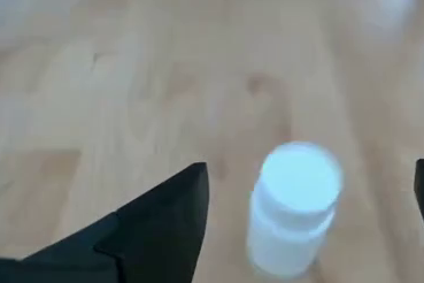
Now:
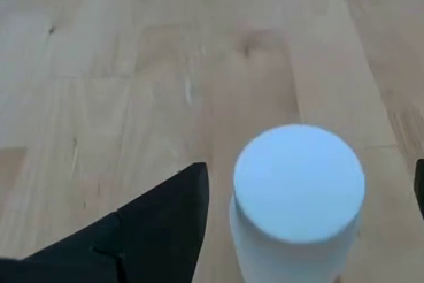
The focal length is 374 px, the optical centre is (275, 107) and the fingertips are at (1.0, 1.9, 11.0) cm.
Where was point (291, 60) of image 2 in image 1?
[287, 100]
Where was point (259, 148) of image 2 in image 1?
[276, 162]
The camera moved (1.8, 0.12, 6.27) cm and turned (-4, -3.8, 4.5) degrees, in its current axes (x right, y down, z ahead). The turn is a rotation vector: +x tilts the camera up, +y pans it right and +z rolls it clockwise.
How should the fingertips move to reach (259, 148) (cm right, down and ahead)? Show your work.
Same point in image 1: (276, 162)
Lens distortion: small
With the camera's turn undone = (276, 162) rotated by (4, 3.8, -4.5) degrees = (304, 134)
Parallax in x = 304 − 259 = 45 px
Pixels from centre = 304 − 275 = 29 px
Depth = (focal length × move right − pixels from centre × move ahead) / parallax = (374 × 1.8 − 29 × 6.27) / 45 = (673.2 − 181.83) / 45 = 491.37 / 45 = 10.9 cm
Right of the camera = (x − centre x) × depth / focal length = (259 − 275) × 10.9 / 374 = -0.5 cm
Down from the camera = (y − centre y) × depth / focal length = (148 − 107) × 10.9 / 374 = 1.2 cm
From the fingertips = (right, down, depth) − fingertips = (-0.5, 1.2, 10.9) − (1.0, 1.9, 11.0) = (-1.5, -0.7, -0.1) cm
Would the fingertips close on that exact spot? yes
